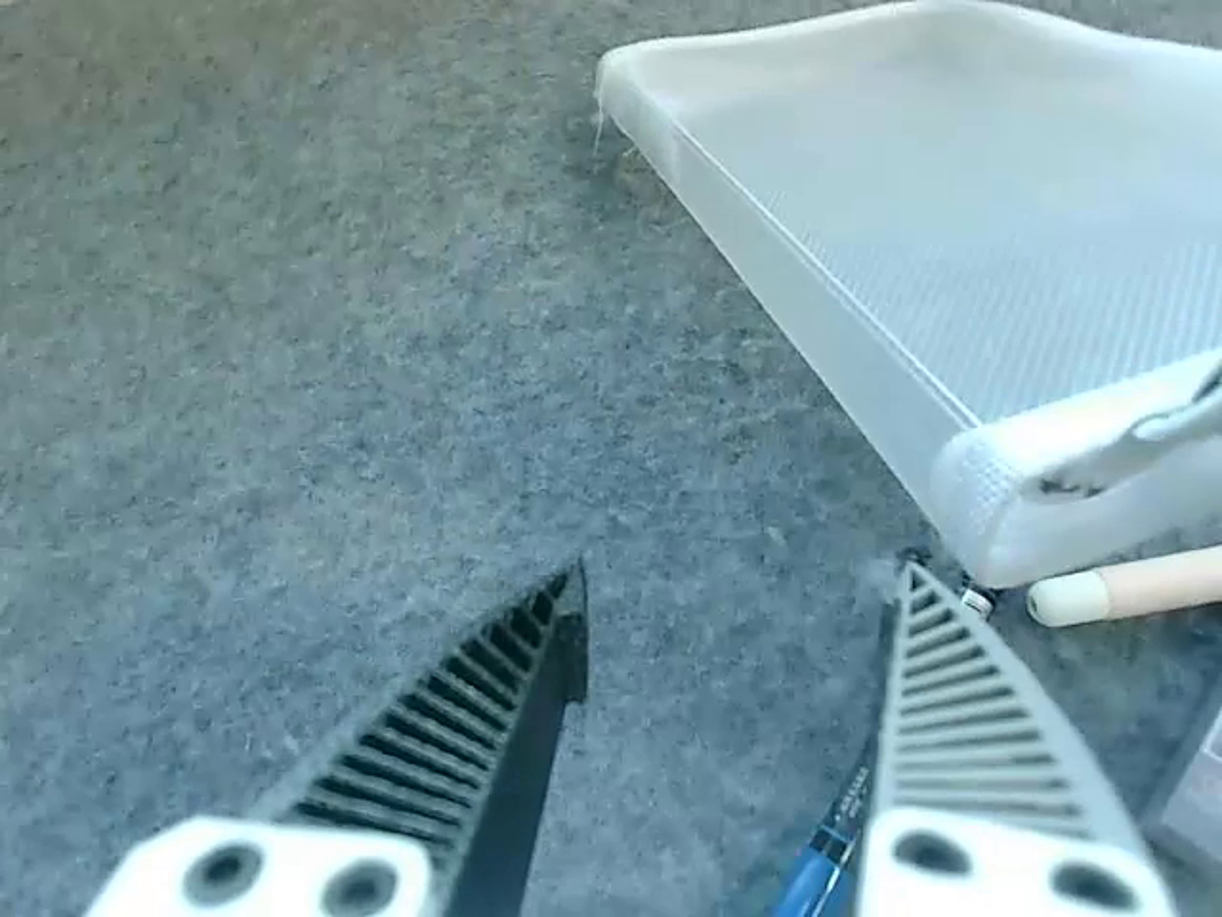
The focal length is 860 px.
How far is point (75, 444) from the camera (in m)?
0.273
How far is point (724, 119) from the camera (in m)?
0.303
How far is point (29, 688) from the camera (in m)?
0.235
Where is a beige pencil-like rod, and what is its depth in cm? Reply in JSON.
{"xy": [1146, 583], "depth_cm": 19.9}
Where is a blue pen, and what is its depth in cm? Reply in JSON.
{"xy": [823, 872], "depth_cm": 18.8}
